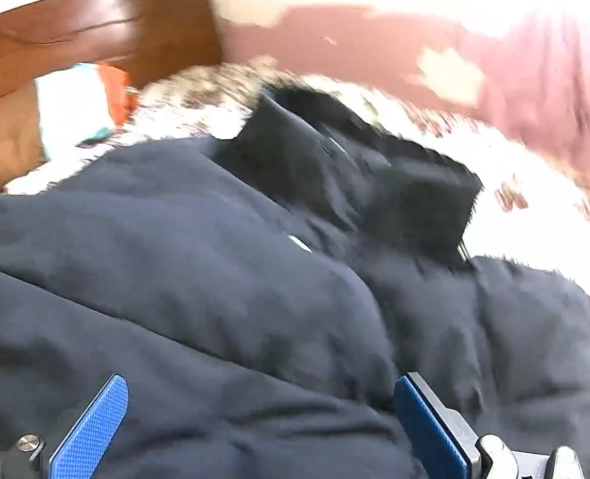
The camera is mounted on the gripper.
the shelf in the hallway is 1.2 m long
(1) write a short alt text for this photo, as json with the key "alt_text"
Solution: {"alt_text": "a dark puffer jacket spread out on a floral bedspread, with an open gripper in front of it"}
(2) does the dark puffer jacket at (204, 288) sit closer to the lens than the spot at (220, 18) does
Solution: yes
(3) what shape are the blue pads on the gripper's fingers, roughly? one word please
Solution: rectangular
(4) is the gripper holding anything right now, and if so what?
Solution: no, it's not holding anything
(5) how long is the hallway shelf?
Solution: 1.2 m
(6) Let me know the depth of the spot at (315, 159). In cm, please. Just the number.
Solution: 23.5
